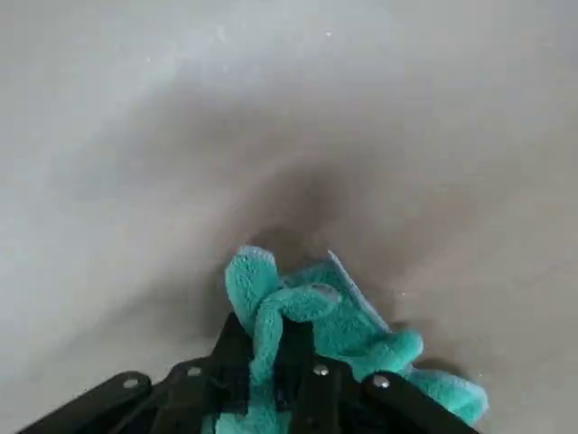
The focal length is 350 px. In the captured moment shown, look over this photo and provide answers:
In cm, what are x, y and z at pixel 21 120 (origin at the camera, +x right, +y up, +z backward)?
(-10.4, 3.9, -13.4)

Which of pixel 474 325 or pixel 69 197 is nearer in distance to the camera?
pixel 69 197

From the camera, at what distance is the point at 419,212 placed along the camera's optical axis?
0.163 meters

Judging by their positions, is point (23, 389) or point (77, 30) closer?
point (77, 30)

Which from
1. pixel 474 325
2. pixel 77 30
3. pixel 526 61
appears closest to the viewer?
pixel 77 30

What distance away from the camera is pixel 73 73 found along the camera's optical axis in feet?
0.428

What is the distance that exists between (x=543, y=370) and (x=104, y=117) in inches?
10.31

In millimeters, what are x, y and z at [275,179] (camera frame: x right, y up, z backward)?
(-7, 18, -151)

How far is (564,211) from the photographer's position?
172mm

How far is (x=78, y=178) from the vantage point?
14.3 centimetres

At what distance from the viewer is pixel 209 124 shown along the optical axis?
142mm

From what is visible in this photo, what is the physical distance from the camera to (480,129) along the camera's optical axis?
155 mm

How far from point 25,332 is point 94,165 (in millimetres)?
87

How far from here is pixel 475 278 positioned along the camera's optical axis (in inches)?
6.96

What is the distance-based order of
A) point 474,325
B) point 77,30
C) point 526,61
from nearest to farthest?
1. point 77,30
2. point 526,61
3. point 474,325

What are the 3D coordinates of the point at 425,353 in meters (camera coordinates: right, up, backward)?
(0.072, -0.072, -0.187)

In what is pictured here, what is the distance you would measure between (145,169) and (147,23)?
0.055 m

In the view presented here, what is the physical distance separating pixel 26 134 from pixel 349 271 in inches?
5.80

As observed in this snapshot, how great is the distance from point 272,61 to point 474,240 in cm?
12.6

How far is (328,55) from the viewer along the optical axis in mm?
138

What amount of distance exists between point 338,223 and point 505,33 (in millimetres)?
105

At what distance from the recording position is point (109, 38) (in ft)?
0.421
